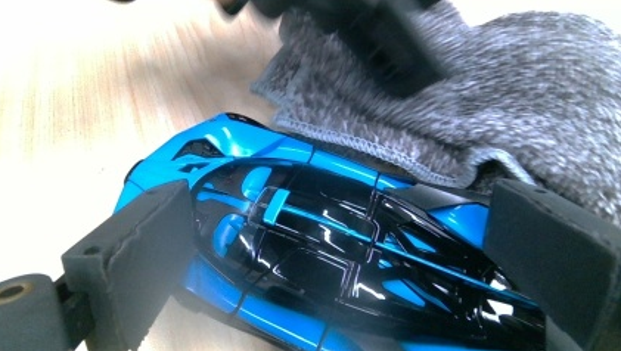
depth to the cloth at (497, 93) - 5 inches
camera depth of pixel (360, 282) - 3 inches
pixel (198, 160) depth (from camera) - 5 inches
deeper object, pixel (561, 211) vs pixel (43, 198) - pixel (43, 198)
